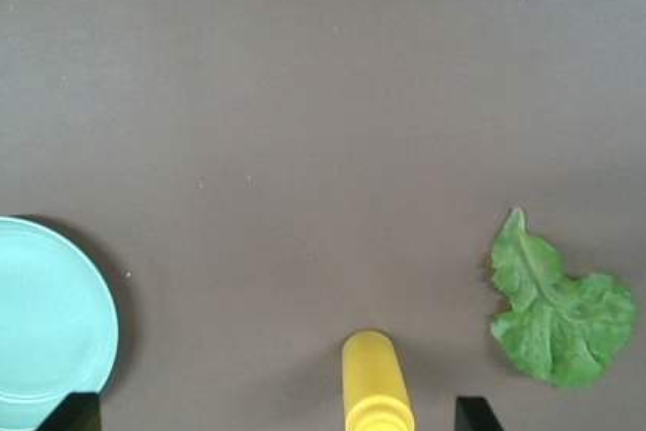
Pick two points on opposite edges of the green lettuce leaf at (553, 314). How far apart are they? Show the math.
Physical size ~ 13.7 cm
Edge pixels: (494, 270), (612, 357)
Apparent size = sqrt((612 - 494)**2 + (357 - 270)**2) = 147 px
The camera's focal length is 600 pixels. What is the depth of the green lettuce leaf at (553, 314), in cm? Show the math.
Distance from the camera = focal length * physical size / apparent size = 600 * 13.7 / 147 = 55.9 cm
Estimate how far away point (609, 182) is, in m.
0.523
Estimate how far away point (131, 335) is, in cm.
55.0
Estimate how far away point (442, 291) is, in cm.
54.0
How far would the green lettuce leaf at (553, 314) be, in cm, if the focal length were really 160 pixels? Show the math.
Distance from the camera = focal length * physical size / apparent size = 160 * 13.7 / 147 = 14.9 cm
